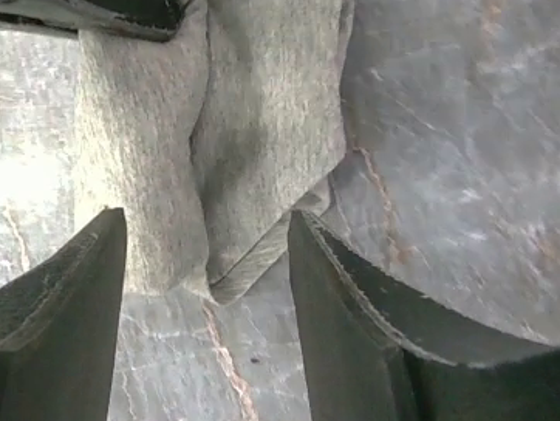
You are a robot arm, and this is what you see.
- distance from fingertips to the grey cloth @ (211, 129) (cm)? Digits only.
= 4.7
